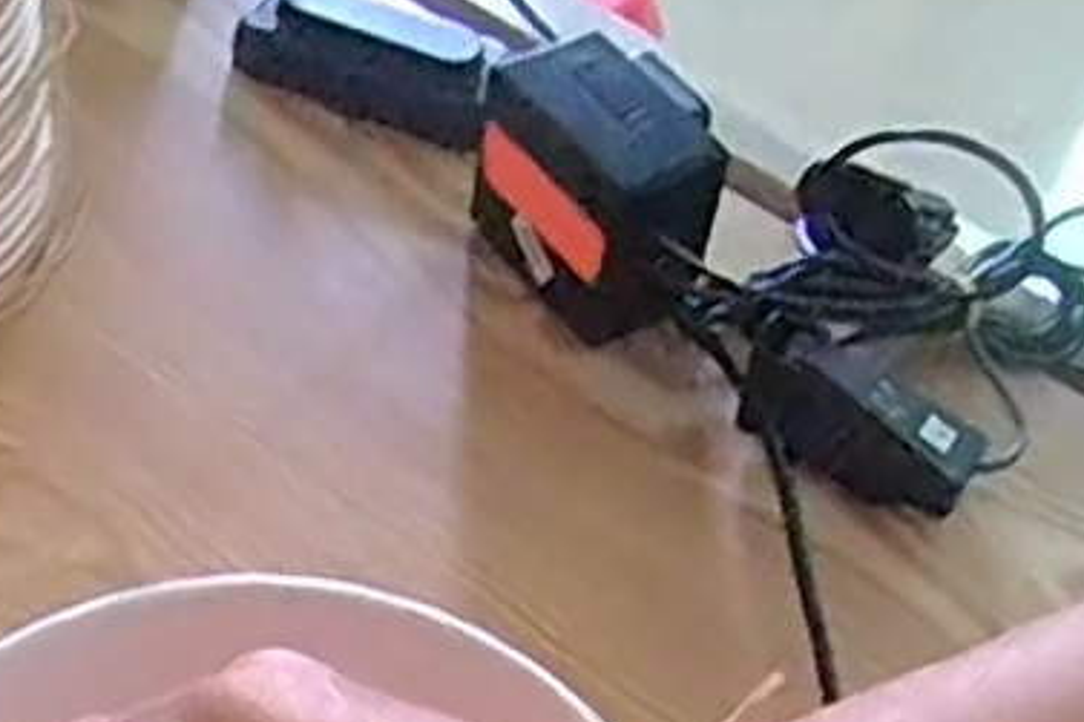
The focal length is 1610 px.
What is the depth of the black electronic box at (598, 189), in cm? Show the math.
Endpoints: (596, 32), (596, 347)
True size ≈ 10.8 cm
Size in the image = 347 − 32 = 315 px
Depth = focal length × true size ÷ size in the image = 1610 × 10.8 ÷ 315 = 55.2 cm
